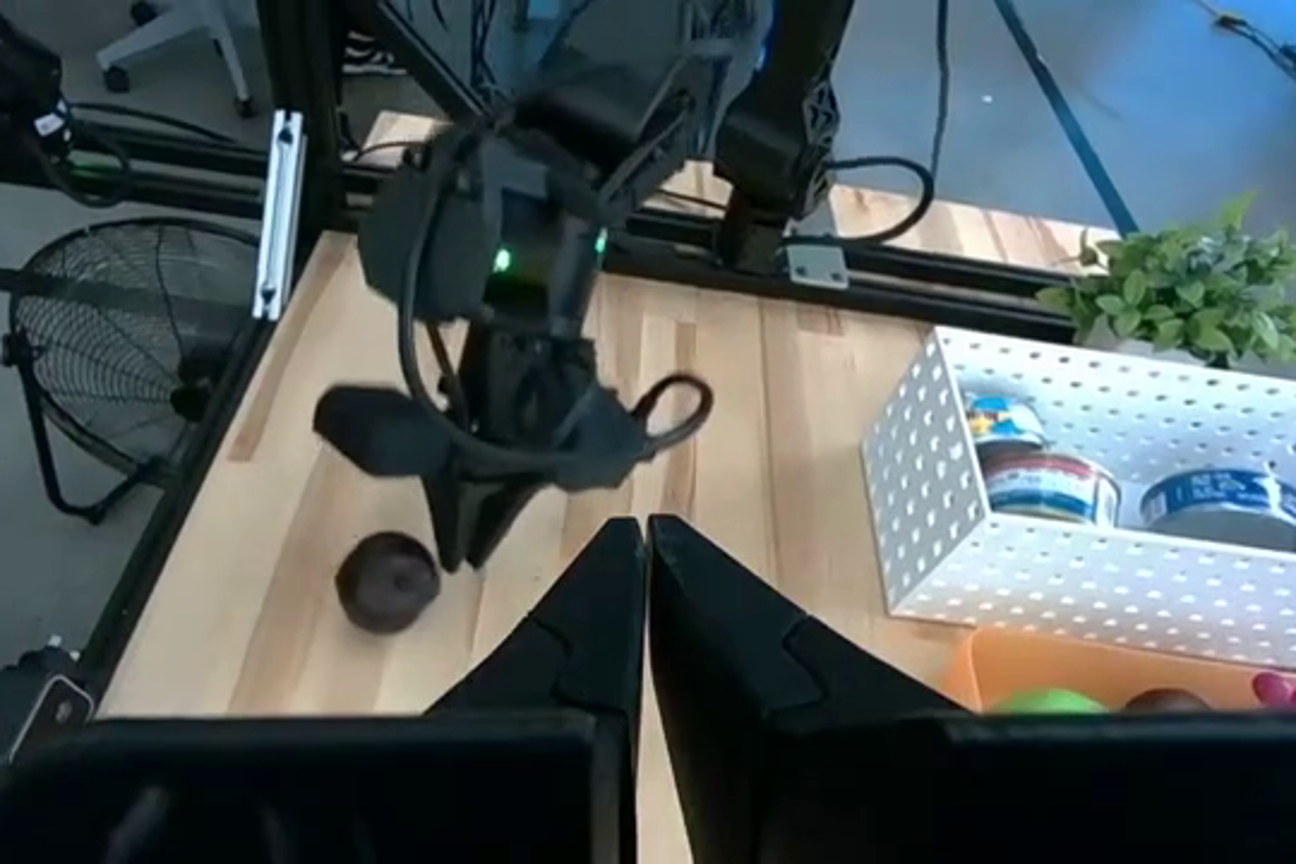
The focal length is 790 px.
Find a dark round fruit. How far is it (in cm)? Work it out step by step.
Position in the image: (387, 574)
Endpoints: (349, 618), (421, 547)
Span in the image = √((421 − 349)² + (618 − 547)²) = 101 px
True span ≈ 5.4 cm
Distance = focal length × true span / span in the image = 790 × 5.4 / 101 = 42.2 cm
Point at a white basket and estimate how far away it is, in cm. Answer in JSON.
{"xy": [1124, 586], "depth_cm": 44.3}
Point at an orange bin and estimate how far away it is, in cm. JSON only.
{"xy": [1006, 661], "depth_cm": 43.6}
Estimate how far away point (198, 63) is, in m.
2.293
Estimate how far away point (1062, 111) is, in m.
2.831
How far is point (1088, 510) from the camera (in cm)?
46.3
